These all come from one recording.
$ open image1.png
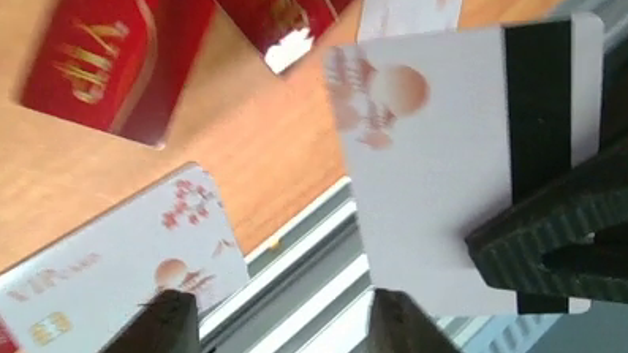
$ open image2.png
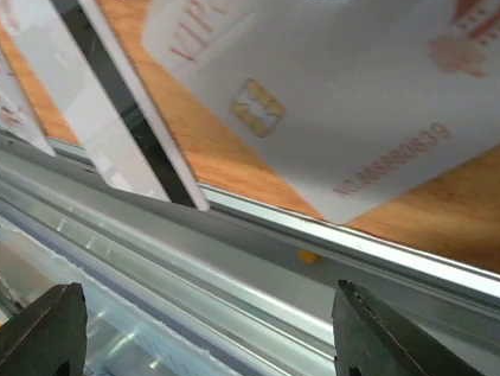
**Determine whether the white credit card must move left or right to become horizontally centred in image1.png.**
Right.

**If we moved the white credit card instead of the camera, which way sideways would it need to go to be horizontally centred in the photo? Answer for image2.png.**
Right.

